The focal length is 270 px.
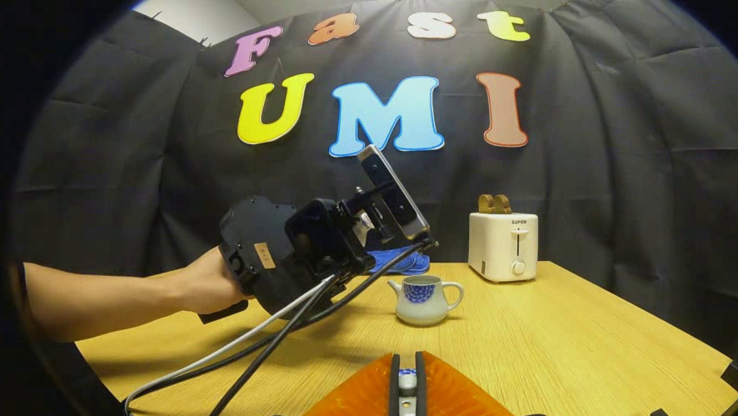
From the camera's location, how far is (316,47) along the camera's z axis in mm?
848

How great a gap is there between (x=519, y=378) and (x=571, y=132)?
0.83 meters

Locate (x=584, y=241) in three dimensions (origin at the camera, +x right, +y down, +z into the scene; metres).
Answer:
(0.633, 0.092, 0.596)

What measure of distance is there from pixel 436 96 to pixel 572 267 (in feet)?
2.40

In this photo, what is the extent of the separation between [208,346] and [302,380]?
0.15m

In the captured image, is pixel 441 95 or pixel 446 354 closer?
pixel 446 354

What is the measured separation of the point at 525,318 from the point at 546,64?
0.98m

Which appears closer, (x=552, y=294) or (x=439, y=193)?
(x=552, y=294)

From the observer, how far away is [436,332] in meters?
0.30

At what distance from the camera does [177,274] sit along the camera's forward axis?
198mm

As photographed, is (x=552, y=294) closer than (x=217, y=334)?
No

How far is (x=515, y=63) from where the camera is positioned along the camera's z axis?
710 mm

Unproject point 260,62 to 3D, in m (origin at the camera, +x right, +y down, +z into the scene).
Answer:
(-0.465, -0.691, 0.882)

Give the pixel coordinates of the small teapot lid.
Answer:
(407, 382)

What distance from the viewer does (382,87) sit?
77.8 cm

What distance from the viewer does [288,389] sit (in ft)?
0.60

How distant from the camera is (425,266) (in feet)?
2.11

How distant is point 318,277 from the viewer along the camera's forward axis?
0.20m
